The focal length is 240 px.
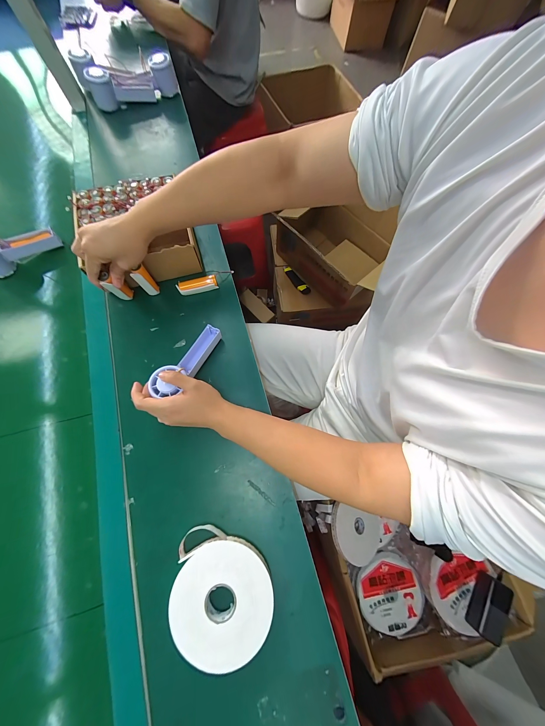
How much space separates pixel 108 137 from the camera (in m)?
0.648

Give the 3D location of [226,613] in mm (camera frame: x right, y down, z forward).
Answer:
(-62, 339, 320)

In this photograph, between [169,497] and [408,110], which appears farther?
[169,497]

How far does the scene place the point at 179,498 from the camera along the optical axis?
1.196 ft

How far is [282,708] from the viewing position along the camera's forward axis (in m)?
0.304

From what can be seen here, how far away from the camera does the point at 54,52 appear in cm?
55.7

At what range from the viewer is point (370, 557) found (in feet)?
2.253

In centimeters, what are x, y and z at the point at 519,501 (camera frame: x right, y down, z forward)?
(18.1, 10.2, 17.4)

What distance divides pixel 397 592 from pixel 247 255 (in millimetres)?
1330

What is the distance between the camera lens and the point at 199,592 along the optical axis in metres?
0.320

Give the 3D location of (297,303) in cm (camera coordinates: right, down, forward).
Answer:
(10.0, -23.2, 92.9)

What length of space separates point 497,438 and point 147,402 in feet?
1.235

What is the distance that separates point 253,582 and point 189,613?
0.088 meters

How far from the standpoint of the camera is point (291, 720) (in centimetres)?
30.1

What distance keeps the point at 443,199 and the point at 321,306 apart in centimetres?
70.6

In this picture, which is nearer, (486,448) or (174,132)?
(486,448)

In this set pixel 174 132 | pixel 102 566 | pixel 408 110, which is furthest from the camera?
pixel 174 132

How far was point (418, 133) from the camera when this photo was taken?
0.734 feet

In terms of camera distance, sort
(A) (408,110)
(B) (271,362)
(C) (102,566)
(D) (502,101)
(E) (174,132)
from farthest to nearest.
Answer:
(E) (174,132), (B) (271,362), (C) (102,566), (A) (408,110), (D) (502,101)

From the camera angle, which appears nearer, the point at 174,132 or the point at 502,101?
the point at 502,101

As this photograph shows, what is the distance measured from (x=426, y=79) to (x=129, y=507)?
0.617m

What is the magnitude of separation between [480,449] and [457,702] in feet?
4.258

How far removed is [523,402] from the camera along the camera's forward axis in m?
0.178
